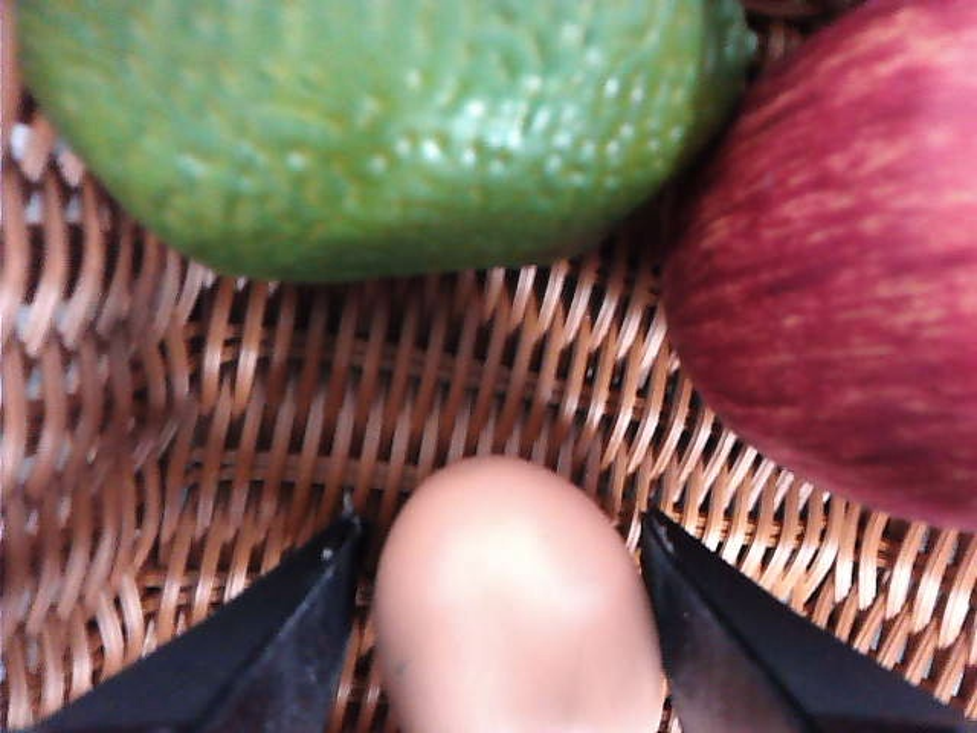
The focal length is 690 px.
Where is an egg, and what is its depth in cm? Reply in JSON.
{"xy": [513, 619], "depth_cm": 9.6}
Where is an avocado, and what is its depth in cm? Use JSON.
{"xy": [296, 138], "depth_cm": 6.5}
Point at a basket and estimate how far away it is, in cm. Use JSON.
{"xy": [194, 416], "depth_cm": 12.0}
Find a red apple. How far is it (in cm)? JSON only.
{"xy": [822, 266], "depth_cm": 7.0}
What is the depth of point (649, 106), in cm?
7.4
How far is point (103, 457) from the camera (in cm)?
10.6
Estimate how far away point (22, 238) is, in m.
0.08
